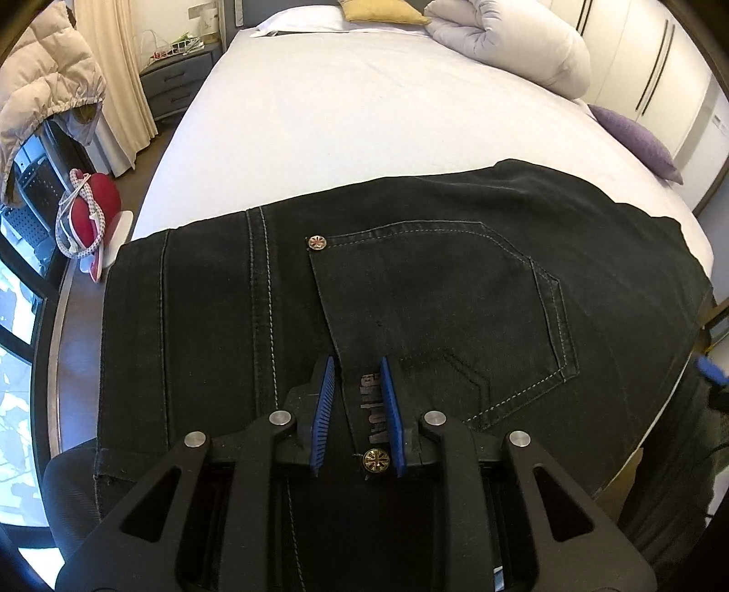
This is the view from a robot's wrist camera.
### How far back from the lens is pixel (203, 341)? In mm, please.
Pixel (203, 341) sits about 141 mm away.

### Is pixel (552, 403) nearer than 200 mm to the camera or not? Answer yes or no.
yes

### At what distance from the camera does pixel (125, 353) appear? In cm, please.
That's 13.1 cm.

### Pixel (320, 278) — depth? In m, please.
Around 0.163 m.

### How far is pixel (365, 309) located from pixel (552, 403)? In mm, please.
Roughly 131 mm in a straight line.

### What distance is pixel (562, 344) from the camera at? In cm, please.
Looks like 15.0 cm.

